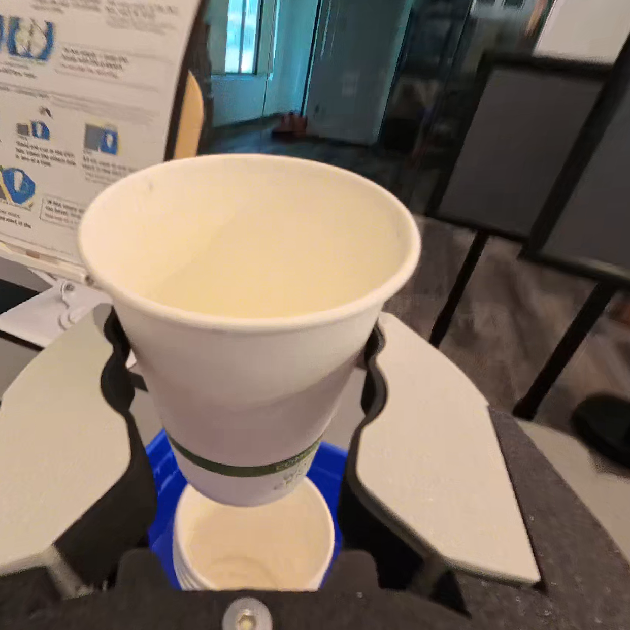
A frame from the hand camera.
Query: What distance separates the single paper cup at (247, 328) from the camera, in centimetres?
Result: 7.8 cm
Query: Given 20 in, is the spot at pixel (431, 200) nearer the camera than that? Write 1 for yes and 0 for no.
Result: 0
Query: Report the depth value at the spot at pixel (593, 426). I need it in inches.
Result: 65.6 in
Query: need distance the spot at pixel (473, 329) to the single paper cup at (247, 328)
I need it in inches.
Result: 93.9 in
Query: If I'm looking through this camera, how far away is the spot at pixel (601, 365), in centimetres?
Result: 222.3 cm
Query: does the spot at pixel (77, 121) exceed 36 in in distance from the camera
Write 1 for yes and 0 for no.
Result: 0
